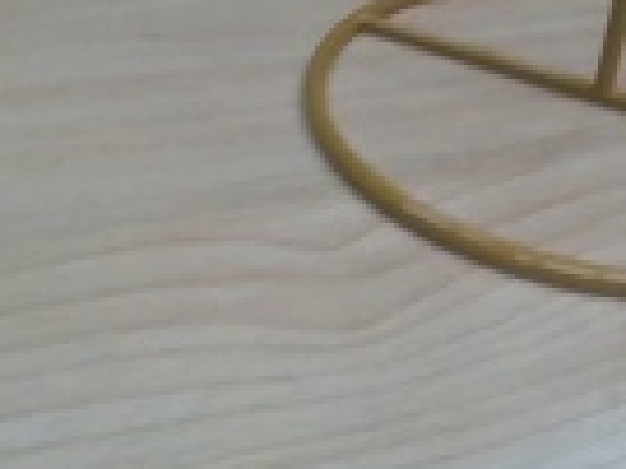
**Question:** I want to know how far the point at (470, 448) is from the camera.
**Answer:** About 177 mm

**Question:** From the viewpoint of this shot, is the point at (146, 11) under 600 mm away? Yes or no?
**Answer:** Yes

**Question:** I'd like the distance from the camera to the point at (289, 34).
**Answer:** About 301 mm

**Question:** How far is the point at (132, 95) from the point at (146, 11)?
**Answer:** About 53 mm

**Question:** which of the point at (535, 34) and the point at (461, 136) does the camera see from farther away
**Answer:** The point at (535, 34)

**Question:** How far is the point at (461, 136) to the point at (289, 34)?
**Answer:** About 73 mm

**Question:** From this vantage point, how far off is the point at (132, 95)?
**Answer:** About 271 mm

